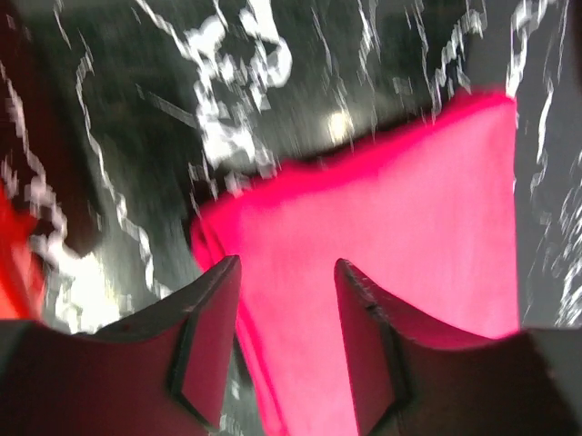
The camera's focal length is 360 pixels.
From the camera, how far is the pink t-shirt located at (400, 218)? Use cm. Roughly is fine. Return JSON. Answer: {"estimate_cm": 22}
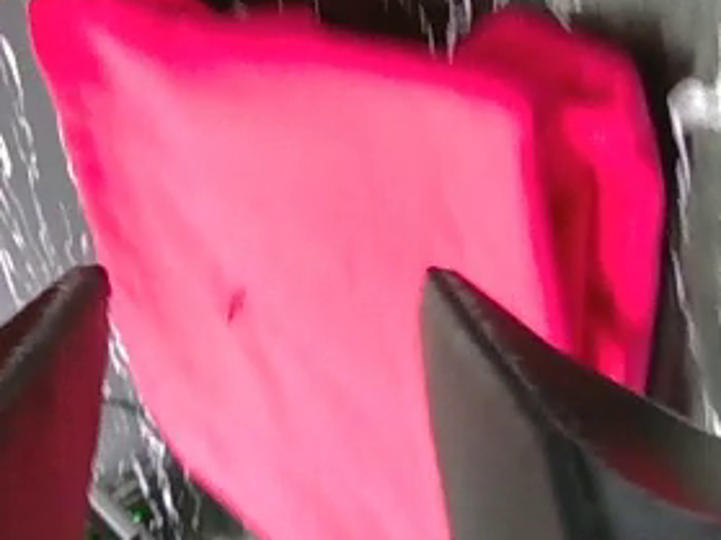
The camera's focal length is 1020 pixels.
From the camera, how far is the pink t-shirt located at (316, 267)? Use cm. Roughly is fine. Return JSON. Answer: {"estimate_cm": 29}
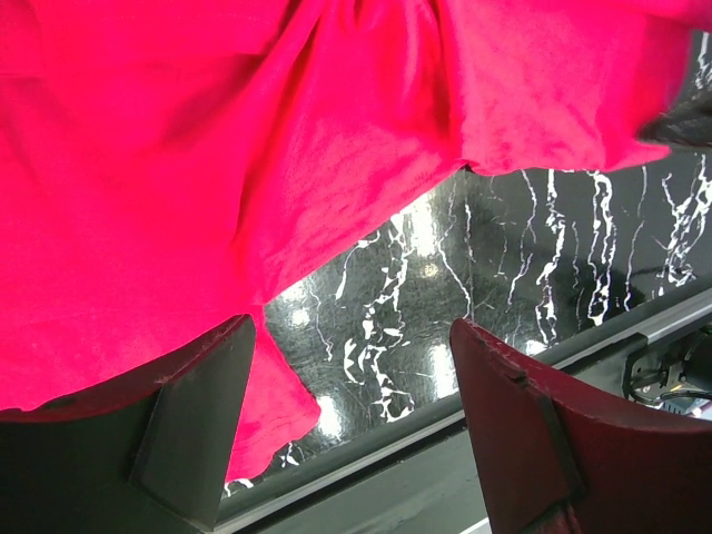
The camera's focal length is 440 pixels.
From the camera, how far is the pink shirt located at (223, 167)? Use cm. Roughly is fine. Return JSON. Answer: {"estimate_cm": 21}
